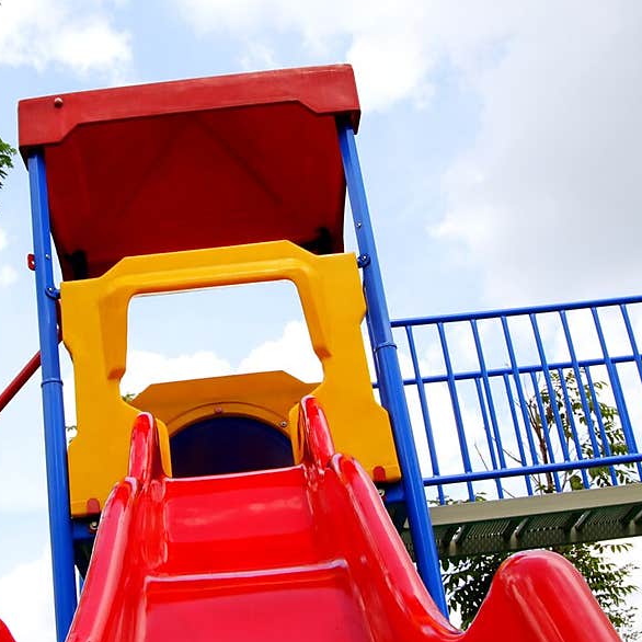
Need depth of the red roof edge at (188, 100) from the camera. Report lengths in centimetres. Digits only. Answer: 391.3
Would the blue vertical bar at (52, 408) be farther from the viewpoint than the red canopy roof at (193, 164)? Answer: no
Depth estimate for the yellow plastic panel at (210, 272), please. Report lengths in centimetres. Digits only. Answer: 346.3
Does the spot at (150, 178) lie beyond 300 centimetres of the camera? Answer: yes
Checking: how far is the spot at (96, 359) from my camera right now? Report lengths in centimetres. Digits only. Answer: 337.0
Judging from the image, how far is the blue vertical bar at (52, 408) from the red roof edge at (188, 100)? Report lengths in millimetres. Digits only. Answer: 1259
